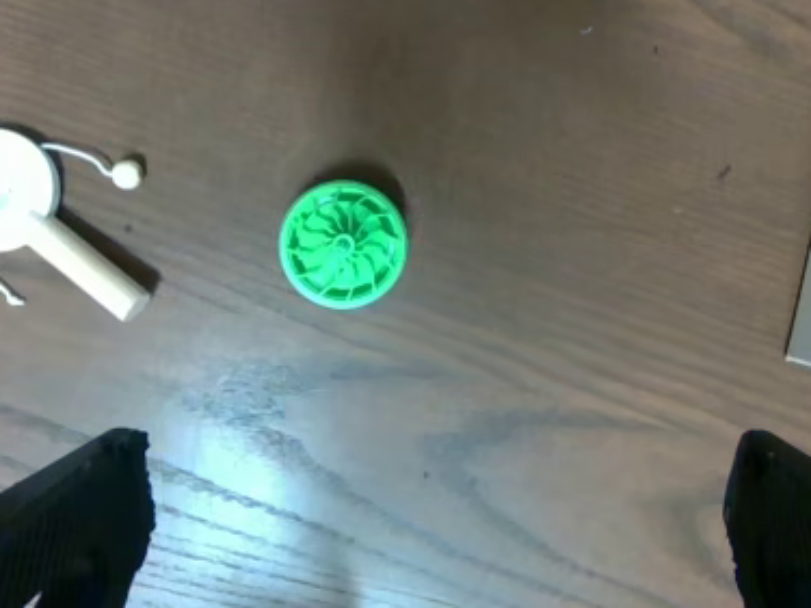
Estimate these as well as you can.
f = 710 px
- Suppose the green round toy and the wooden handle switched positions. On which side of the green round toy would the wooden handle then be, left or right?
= right
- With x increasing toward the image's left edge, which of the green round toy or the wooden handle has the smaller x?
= the green round toy
